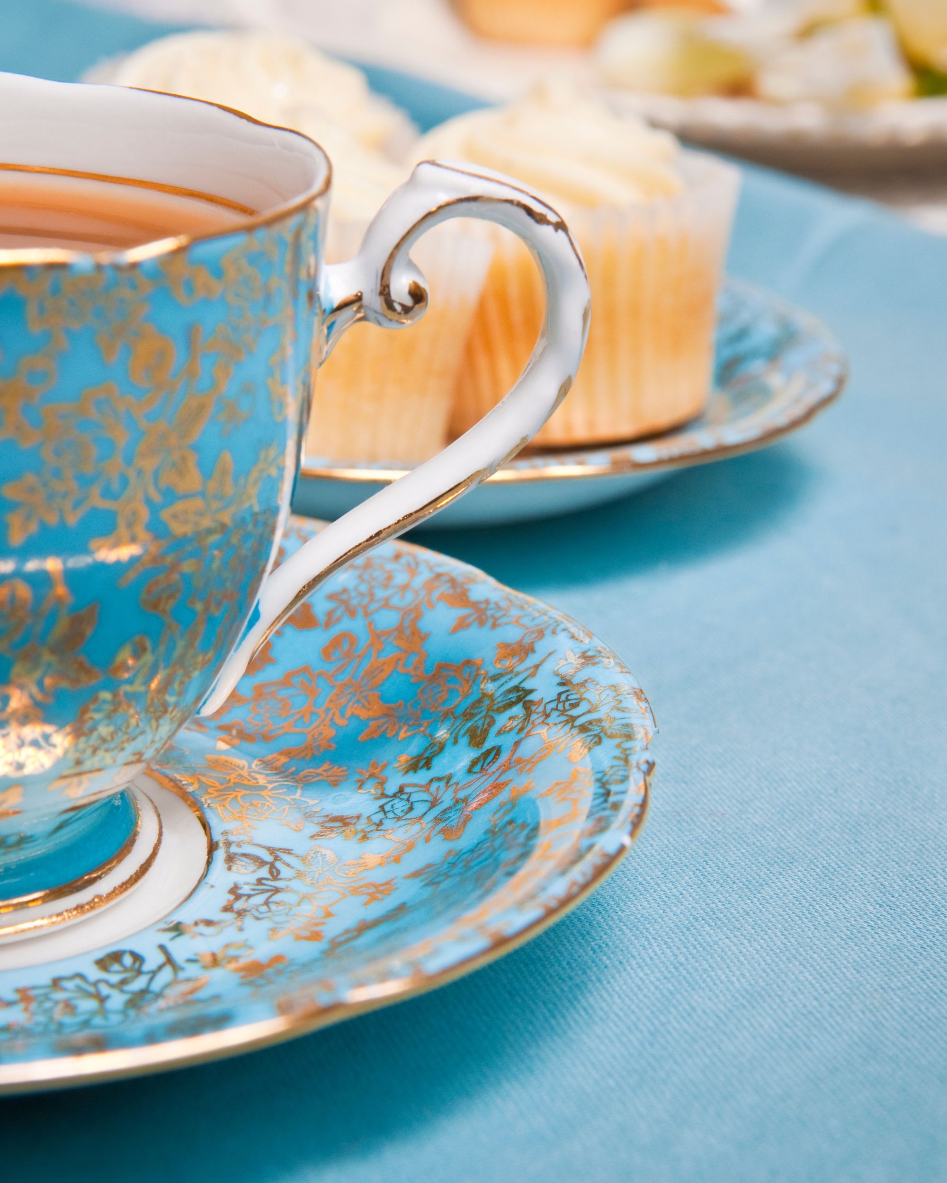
Input: please estimate depth for the white frosting swirl at (x=266, y=82)
Roughly is fine.
Output: approximately 40 cm
Input: What depth does the camera see the paper cupcake liner at (x=626, y=313) at? Roughly is fine.
Output: approximately 33 cm
Input: Is the teacup handle at (x=398, y=308) less than 46 cm from the camera?
Output: yes
Input: What's the distance from my viewpoint to point (x=162, y=307)? Roughly is fine.
Output: approximately 21 cm
Input: Measure how much further back point (x=776, y=706) is relative to point (x=248, y=344). Roughly is fine.
Output: approximately 6 cm
